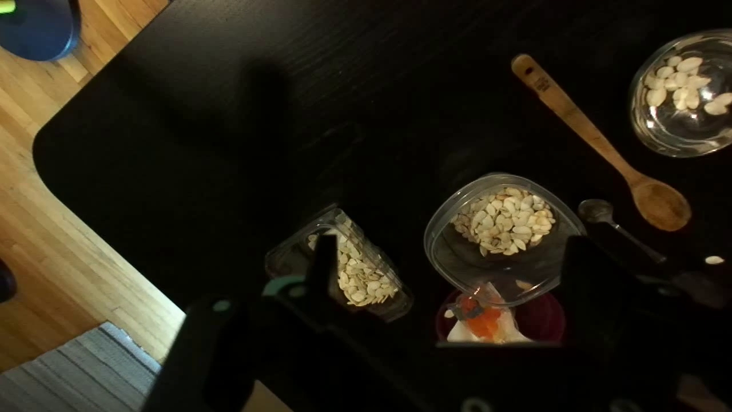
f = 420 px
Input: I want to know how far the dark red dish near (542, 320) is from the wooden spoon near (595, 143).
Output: 0.273m.
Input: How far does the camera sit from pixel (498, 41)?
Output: 0.449m.
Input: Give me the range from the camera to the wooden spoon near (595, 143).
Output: 0.491m.
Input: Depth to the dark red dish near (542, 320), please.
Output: 0.618m.
